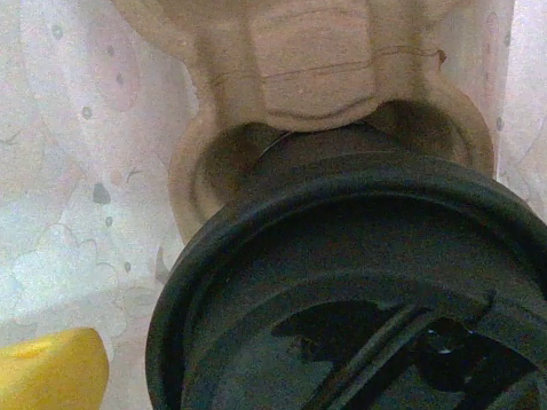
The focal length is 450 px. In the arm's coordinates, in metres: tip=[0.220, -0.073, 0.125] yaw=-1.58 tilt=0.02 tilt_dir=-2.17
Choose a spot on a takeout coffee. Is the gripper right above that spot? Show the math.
Takeout coffee: pixel (371, 299)
Where the gripper would land: (321, 350)
Offset right in the picture ≈ 0.008 m
Offset up in the picture ≈ 0.025 m
Picture right, in the arm's axes = (cos(yaw), sin(yaw)) = (cos(-1.58), sin(-1.58)) = (-0.009, -1.000)
Picture up, in the arm's axes = (-sin(yaw), cos(yaw)) = (1.000, -0.009)
Move = offset right * picture right + offset up * picture up = 0.008 * (-0.009, -1.000) + 0.025 * (1.000, -0.009) = (0.025, -0.008) m
Goal = tip + move = (0.220, -0.073) + (0.025, -0.008) = (0.245, -0.081) m
Distance to move = sqrt(0.025^2 + (-0.008)^2) = 0.026 m
Lined up (within 0.02 m)? 0.026 >= 0.02, so no
